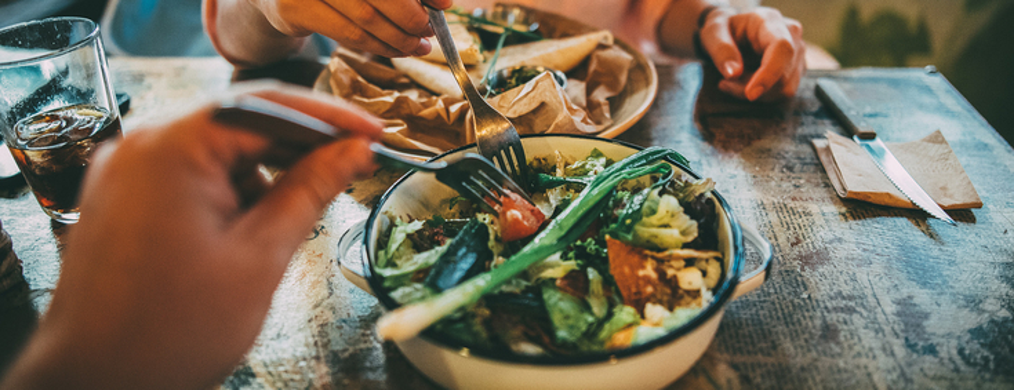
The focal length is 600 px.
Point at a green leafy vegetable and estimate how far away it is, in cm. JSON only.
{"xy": [533, 250], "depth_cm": 31.1}
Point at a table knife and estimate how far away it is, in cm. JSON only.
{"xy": [876, 148], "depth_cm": 48.0}
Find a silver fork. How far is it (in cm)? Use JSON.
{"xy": [317, 134], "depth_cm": 26.0}
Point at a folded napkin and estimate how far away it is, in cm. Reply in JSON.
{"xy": [911, 157], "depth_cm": 46.7}
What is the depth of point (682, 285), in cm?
30.8
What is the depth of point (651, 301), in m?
0.307
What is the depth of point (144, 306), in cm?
22.9
